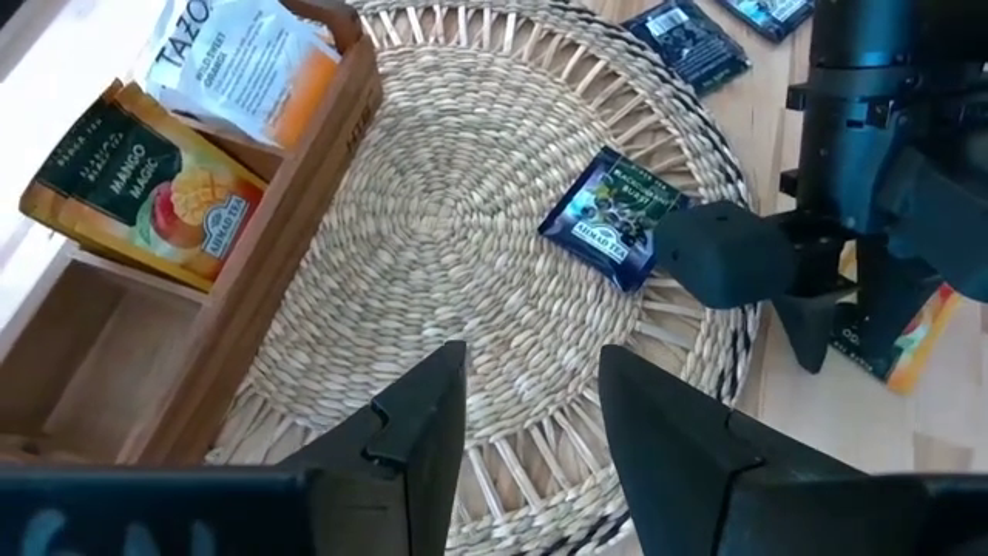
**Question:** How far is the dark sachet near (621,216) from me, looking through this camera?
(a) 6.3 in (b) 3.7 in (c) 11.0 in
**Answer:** c

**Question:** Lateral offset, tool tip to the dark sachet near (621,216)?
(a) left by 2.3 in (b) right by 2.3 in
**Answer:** b

